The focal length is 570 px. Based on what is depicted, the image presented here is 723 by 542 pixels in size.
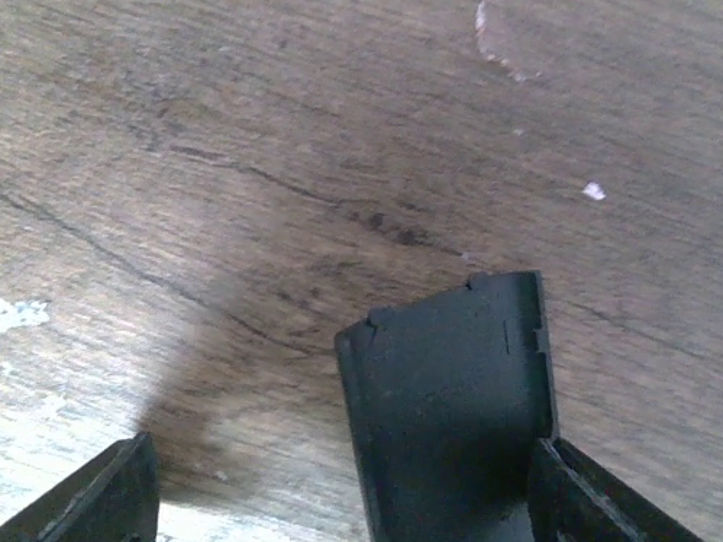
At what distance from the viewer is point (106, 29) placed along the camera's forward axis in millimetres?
89

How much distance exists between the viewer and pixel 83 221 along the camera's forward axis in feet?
0.31

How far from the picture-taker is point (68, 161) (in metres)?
0.09

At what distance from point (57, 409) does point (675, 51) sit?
11.9 cm

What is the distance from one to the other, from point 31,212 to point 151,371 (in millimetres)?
33

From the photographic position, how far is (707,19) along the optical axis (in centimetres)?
8.8

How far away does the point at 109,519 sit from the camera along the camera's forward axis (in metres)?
0.08

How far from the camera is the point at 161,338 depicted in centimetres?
9.6

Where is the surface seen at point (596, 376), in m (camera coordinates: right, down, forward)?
(0.040, 0.018, 0.097)

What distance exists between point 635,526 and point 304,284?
0.189 feet

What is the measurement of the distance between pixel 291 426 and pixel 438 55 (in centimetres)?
6.7

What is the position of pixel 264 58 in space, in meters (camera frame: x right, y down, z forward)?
(-0.015, -0.034, 0.089)

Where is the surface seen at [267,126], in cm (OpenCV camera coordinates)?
(-1.5, -2.3, 9.1)

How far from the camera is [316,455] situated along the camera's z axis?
0.10 m

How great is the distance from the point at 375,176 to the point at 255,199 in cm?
2.0

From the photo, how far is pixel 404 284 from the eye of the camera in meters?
0.10

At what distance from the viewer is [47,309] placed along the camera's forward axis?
96mm

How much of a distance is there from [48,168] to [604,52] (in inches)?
3.62
